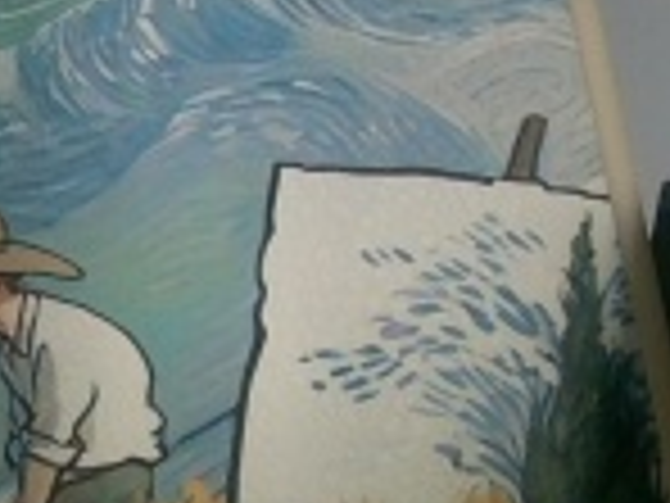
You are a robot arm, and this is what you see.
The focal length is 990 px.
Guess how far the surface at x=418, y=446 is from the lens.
I'd say 3.2 inches.
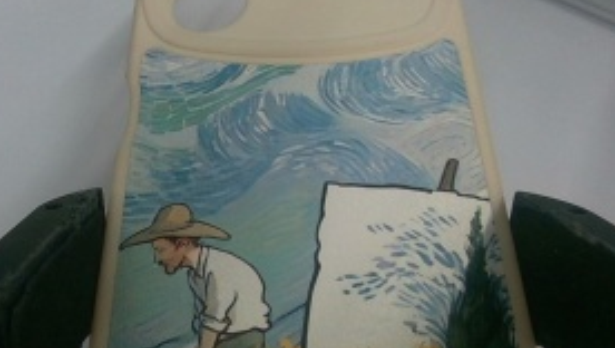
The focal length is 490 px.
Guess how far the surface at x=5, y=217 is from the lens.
I'd say 5.4 inches.
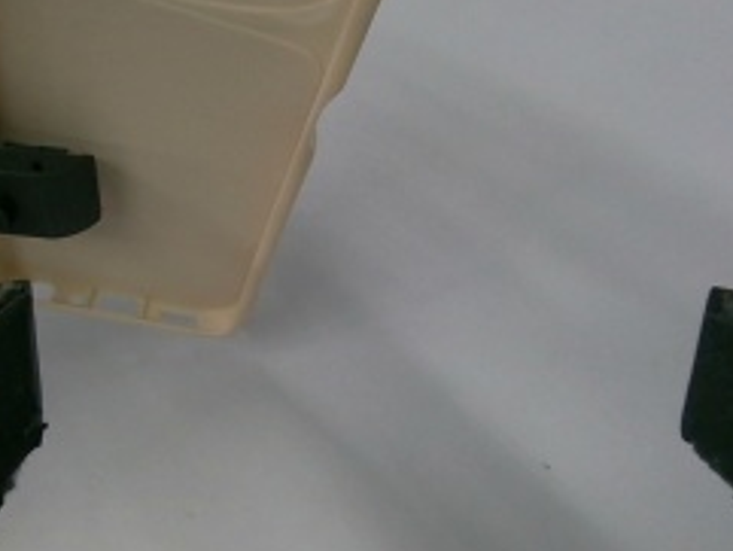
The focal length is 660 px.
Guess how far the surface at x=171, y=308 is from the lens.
I'd say 8.0 inches.
